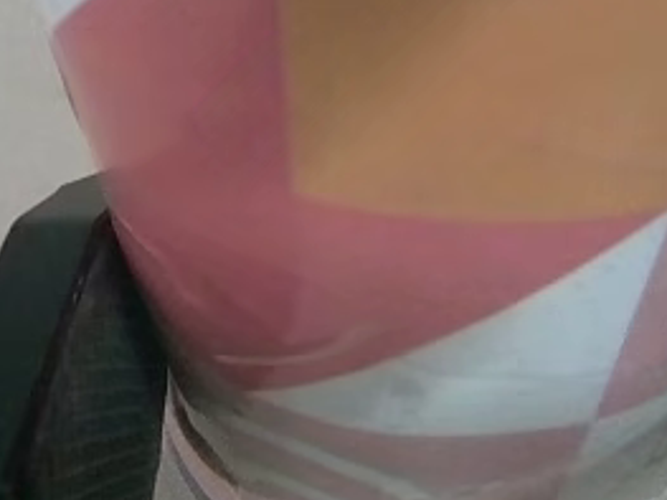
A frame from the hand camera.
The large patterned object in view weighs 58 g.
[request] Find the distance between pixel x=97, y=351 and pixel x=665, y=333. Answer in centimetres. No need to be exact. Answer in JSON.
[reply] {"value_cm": 4}
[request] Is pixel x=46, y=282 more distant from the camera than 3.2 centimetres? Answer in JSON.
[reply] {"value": true}
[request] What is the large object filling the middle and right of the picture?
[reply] It is a rounded, cup-like object with a coloured geometric pattern.
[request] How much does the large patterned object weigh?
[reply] The large patterned object weighs 58 g.
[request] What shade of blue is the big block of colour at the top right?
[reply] It's orange-brown, not blue.
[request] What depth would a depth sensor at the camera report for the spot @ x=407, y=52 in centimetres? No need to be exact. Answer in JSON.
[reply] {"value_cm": 5}
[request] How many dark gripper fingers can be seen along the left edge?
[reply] Just one.
